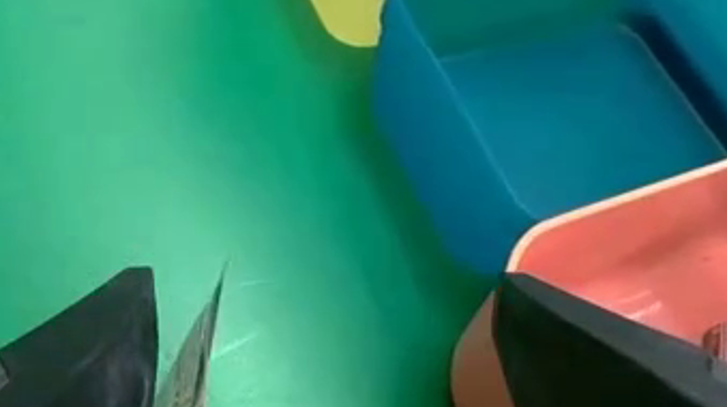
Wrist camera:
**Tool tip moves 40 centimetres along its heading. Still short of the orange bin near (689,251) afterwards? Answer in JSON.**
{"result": false}

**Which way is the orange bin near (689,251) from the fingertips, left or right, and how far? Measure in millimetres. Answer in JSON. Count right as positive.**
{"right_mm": 176}

